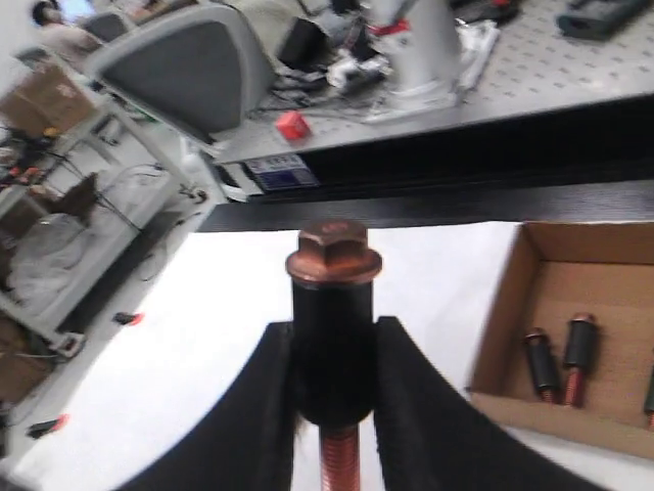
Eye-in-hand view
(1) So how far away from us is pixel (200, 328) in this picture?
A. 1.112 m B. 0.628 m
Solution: B.
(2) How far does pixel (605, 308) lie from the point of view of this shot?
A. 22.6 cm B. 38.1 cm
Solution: B.
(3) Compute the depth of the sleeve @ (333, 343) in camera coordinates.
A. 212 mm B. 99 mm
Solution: B.
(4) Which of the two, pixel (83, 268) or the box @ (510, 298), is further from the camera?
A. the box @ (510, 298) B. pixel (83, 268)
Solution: B.
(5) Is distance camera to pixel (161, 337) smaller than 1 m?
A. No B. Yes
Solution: B.
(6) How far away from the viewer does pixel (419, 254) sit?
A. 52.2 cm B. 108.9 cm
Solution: A.
